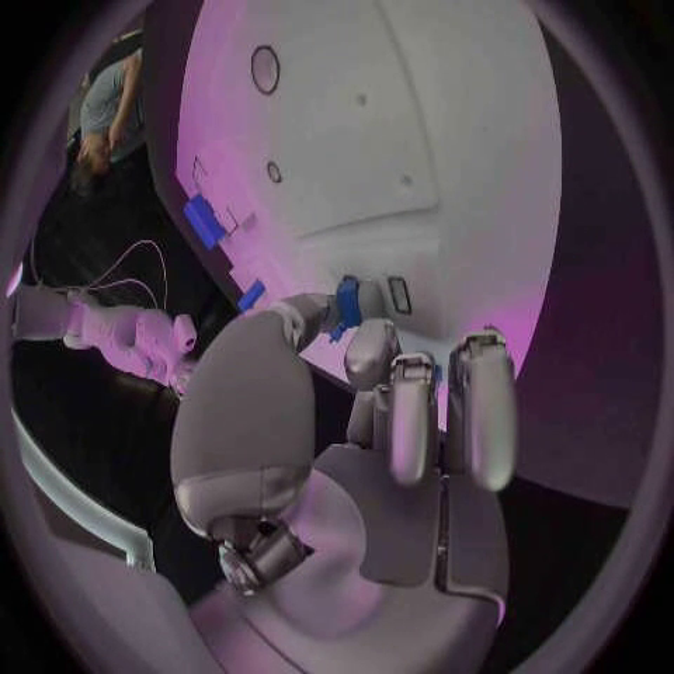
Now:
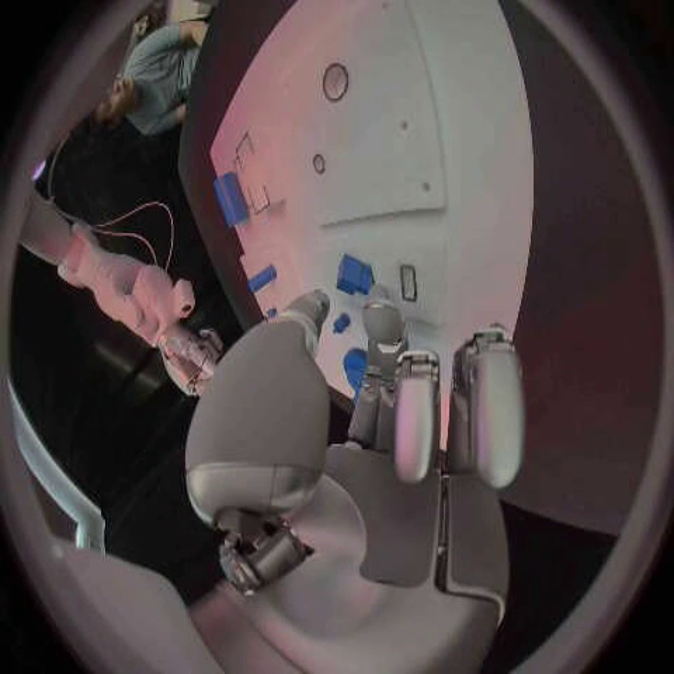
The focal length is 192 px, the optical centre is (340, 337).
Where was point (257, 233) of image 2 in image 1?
[240, 248]
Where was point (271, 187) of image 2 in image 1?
[237, 203]
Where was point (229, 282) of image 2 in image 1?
[228, 291]
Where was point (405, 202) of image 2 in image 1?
[381, 204]
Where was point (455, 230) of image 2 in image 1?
[453, 231]
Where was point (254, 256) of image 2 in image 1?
[242, 270]
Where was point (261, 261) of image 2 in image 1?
[250, 276]
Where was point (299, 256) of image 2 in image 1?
[282, 268]
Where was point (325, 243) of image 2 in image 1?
[303, 254]
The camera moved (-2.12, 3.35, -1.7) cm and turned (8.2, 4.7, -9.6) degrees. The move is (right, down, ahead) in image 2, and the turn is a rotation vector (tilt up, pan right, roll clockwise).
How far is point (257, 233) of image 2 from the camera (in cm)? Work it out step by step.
Same point in image 1: (240, 248)
Lens distortion: too large to triangulate
Depth ≈ 24.9 cm
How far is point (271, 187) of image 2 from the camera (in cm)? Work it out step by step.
Same point in image 1: (237, 203)
Lens distortion: too large to triangulate
Depth ≈ 16.7 cm
